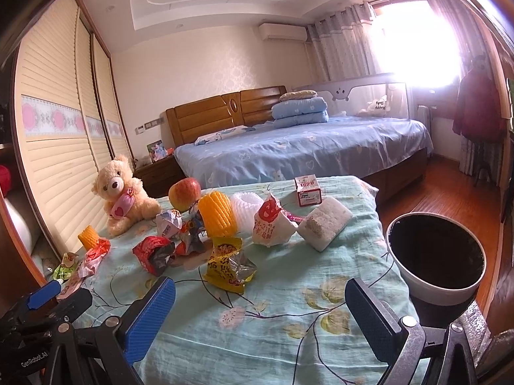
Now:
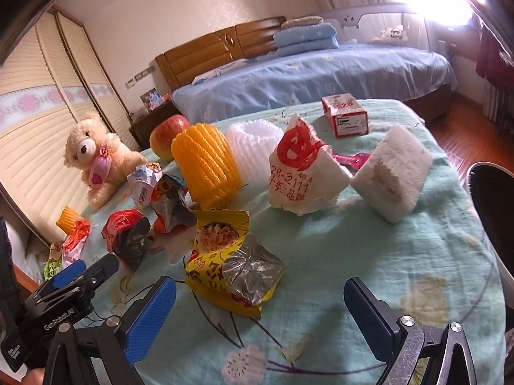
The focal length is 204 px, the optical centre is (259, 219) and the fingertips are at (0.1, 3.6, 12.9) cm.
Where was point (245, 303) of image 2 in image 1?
[236, 284]
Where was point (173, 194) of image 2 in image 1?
[192, 232]
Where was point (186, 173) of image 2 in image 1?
[206, 219]
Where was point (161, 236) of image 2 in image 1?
[180, 257]
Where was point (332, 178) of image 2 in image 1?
[285, 227]
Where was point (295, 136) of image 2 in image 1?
[268, 205]
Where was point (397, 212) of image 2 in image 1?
[319, 244]
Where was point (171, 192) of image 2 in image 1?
[192, 230]
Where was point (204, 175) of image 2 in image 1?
[217, 221]
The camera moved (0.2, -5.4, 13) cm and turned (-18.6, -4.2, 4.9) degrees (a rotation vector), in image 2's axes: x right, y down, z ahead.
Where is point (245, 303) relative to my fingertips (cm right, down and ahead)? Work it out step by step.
Same point in image 1: (236, 284)
Lens distortion: small
Corrected for the turn = (236, 284) rotated by (18.6, 4.2, -4.9) degrees = (254, 217)
Shift in y = 217 - 303 = -86 px
Pixels from centre = 217 - 219 = -2 px
Depth = (focal length * move down - pixels from centre * move ahead) / shift = (204 * (-5.4) - (-2) * 13) / (-86) = (-1101.6 - (-26)) / (-86) = -1075.6 / (-86) = 12.5 cm
Right of the camera ~ -0.9 cm
Down from the camera ~ 5.4 cm
Offset = (right, down, depth) - fingertips = (-0.9, 5.4, 12.5) - (0.1, 3.6, 12.9) = (-1.0, 1.8, -0.4) cm
Between the fingers? maybe
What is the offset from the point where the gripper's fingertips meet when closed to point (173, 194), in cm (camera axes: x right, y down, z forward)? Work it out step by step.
Same point in image 1: (192, 232)
Lens distortion: too large to triangulate
Estimated depth ~ 19.4 cm
Right of the camera ~ -8.8 cm
Down from the camera ~ -2.6 cm
Offset = (right, down, depth) - fingertips = (-8.8, -2.6, 19.4) - (0.1, 3.6, 12.9) = (-8.9, -6.2, 6.5) cm
Between the fingers? no
